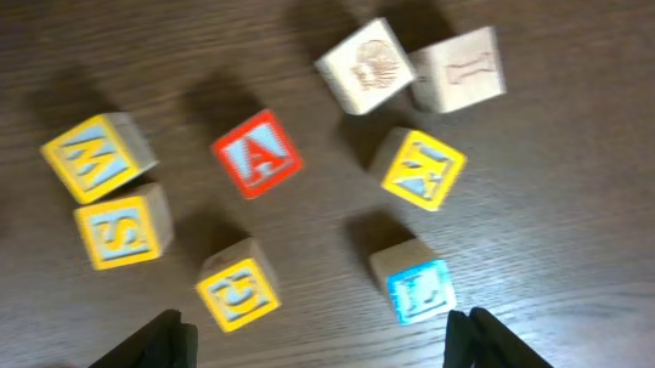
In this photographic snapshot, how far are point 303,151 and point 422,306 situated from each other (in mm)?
100

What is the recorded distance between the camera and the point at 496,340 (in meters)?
0.076

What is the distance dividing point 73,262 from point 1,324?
55 mm

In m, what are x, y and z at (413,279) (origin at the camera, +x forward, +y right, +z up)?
(0.198, 0.042, -0.048)

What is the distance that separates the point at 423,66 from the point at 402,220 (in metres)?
0.085

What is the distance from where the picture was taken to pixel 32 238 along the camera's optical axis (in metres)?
0.194

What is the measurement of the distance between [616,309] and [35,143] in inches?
13.83

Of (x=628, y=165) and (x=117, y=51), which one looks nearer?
(x=117, y=51)

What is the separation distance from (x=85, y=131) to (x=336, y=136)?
0.385 feet

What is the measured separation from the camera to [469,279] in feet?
0.786

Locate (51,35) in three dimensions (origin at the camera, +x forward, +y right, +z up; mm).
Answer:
(176, -130, 70)

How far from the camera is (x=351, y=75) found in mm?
172

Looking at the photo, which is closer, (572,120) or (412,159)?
(412,159)

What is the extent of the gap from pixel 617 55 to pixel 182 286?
0.269 m

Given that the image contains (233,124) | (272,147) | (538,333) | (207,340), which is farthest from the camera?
(538,333)

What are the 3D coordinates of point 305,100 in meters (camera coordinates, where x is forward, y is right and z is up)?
(0.202, -0.011, 0.043)

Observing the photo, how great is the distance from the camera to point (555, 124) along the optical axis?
0.227 metres

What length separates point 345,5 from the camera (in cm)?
19.5

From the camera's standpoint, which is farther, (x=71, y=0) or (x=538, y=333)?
(x=538, y=333)

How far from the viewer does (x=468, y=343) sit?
0.083 metres

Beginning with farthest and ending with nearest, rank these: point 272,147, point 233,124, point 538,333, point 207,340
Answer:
point 538,333, point 207,340, point 233,124, point 272,147

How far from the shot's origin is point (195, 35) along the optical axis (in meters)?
0.187

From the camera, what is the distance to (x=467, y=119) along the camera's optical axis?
0.218 metres
